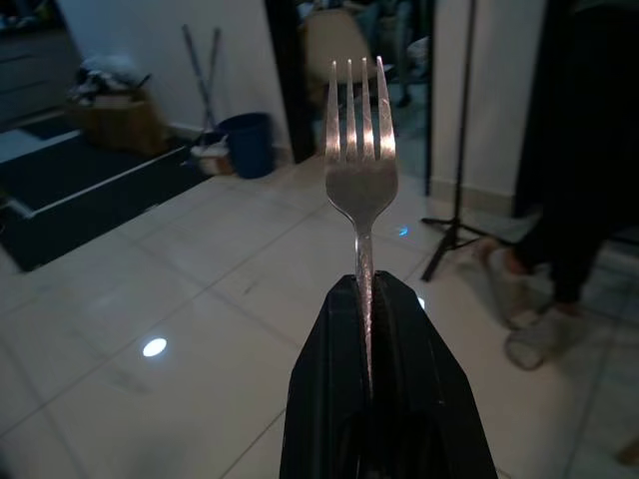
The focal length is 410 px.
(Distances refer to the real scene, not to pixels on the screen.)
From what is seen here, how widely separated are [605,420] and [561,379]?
113 mm

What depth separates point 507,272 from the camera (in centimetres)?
109.1

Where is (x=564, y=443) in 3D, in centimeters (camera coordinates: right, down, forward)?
(53.3, 45.4, 89.0)

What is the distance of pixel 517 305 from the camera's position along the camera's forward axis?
3.635 feet

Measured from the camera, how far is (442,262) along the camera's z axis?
1382 millimetres

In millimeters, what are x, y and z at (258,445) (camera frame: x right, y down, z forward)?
(-146, 490, 949)

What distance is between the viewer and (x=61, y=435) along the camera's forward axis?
3.450 feet

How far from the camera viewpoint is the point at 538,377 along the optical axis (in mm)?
1007

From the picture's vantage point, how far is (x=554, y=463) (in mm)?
864

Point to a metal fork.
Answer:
(359, 165)

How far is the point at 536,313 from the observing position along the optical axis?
1.11 metres

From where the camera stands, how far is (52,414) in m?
1.10
